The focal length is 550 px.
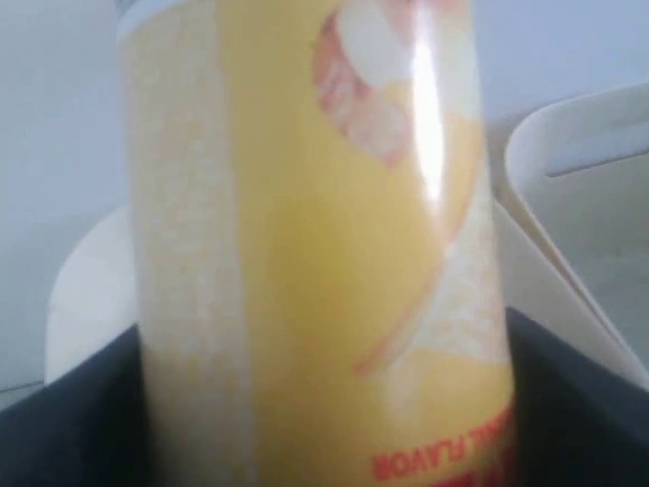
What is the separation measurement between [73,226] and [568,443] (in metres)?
0.252

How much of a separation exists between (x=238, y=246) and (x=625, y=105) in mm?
283

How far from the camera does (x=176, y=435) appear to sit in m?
0.088

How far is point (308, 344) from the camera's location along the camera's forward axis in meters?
0.077

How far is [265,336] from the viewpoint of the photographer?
77mm

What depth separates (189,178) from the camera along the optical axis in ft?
0.262

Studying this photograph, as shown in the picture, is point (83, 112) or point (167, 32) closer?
point (167, 32)

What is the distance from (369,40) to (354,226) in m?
0.026

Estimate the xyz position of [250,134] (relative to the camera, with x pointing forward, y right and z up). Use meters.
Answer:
(0.076, -0.010, 0.015)

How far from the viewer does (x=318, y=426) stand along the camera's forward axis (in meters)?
0.077

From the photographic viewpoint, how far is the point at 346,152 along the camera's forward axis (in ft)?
0.250

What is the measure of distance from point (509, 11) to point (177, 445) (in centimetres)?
23.6

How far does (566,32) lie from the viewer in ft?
0.871

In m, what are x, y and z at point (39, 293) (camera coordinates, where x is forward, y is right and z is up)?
(0.305, -0.154, -0.027)

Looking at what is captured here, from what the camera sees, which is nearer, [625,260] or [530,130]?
[530,130]

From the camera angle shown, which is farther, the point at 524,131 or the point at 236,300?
the point at 524,131

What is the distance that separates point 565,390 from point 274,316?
0.148 feet

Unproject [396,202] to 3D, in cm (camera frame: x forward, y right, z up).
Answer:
(7.9, 1.0, 0.6)

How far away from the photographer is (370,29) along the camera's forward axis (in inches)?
3.00

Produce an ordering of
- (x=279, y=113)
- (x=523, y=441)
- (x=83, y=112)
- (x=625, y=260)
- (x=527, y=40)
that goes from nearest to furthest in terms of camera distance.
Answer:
(x=279, y=113), (x=523, y=441), (x=83, y=112), (x=527, y=40), (x=625, y=260)

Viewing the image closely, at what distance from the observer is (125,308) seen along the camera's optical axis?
0.846ft

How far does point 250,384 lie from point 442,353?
0.028 meters

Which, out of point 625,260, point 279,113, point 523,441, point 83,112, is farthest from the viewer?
point 625,260
